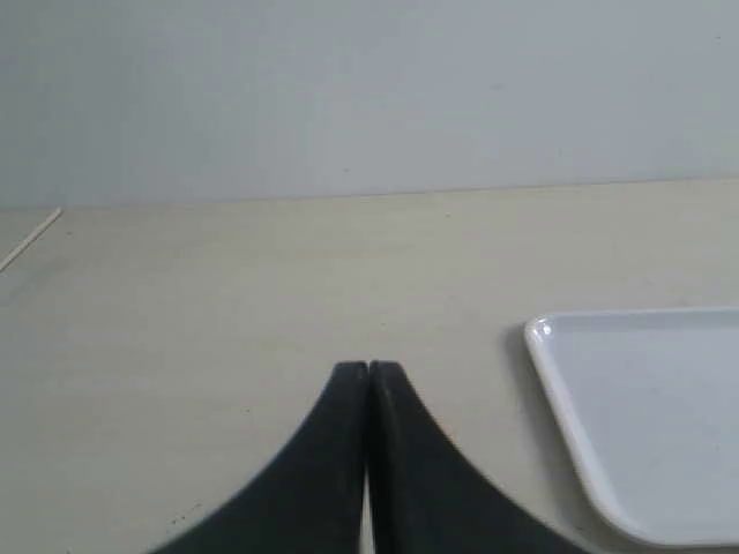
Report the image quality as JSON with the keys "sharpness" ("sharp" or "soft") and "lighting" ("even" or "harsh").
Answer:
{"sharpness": "soft", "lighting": "even"}
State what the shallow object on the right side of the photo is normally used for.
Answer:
It is normally used for holding or carrying items.
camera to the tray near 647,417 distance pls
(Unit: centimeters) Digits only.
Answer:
36.3
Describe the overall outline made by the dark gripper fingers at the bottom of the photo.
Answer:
Roughly triangular, tapering upwards
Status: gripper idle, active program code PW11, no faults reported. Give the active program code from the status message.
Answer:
The active program code is PW11.
